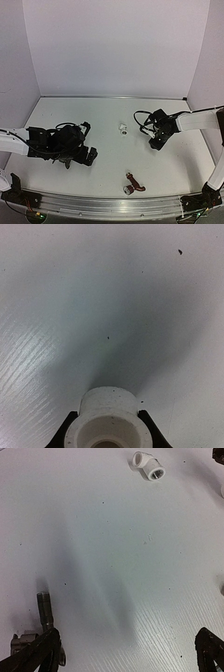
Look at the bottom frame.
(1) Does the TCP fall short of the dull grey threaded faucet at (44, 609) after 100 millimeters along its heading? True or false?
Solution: False.
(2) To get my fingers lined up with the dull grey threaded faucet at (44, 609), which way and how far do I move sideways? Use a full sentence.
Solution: The horizontal offset in the image from the tool tip to the dull grey threaded faucet at (44, 609) is 11.6 centimeters left.
